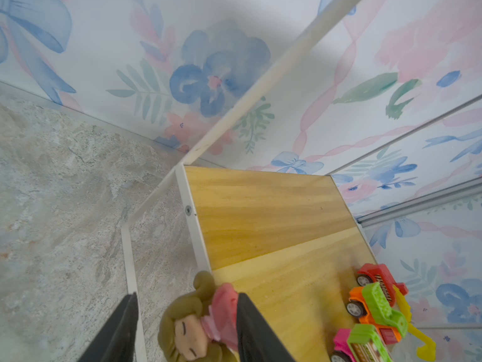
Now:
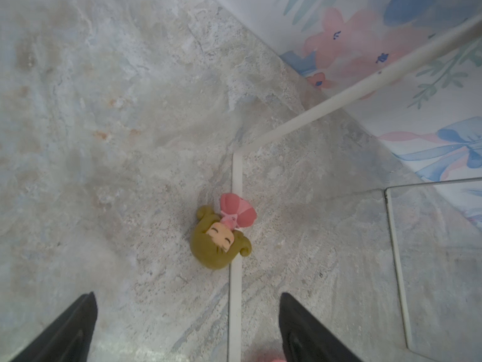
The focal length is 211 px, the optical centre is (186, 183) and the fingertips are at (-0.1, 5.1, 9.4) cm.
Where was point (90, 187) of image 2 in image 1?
out of view
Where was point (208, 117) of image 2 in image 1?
[96, 208]
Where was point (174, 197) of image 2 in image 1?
[74, 280]
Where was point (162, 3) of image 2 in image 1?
[45, 138]
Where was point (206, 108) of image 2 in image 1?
[93, 202]
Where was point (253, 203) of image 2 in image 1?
[144, 260]
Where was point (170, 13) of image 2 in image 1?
[53, 143]
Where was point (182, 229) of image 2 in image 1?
[85, 303]
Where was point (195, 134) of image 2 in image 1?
[86, 225]
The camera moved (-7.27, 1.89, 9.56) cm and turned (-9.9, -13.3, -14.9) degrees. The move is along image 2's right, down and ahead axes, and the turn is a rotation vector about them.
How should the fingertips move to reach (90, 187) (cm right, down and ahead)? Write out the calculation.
Same point in image 1: out of view, so can't triangulate
Depth by eye: about 15.2 cm
Right of the camera = (x - centre x) * depth / focal length = (90 - 186) * 15.2 / 211 = -6.9 cm
Down from the camera = (y - centre y) * depth / focal length = (187 - 183) * 15.2 / 211 = 0.3 cm
Offset = (right, down, depth) - fingertips = (-6.9, 0.3, 15.2) - (-0.1, 5.1, 9.4) = (-6.8, -4.8, 5.8) cm
Would closing now pinch that exact spot? no
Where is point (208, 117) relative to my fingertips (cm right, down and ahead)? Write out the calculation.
Same point in image 1: (96, 208)
Lens distortion: small
With the camera's turn undone = (96, 208) rotated by (9.9, 13.3, 14.9) degrees = (150, 155)
Shift in x = 150 - 208 = -58 px
Pixels from centre = 150 - 186 = -36 px
Depth = (focal length * move right - pixels from centre * move ahead) / shift = (211 * (-7.27) - (-36) * 9.56) / (-58) = (-1533.97 - (-344.16)) / (-58) = -1189.81 / (-58) = 20.5 cm
Right of the camera: about 2.2 cm
Down from the camera: about -6.0 cm
Offset = (right, down, depth) - fingertips = (2.2, -6.0, 20.5) - (-0.1, 5.1, 9.4) = (2.3, -11.1, 11.1) cm
Would closing now pinch that exact spot? no
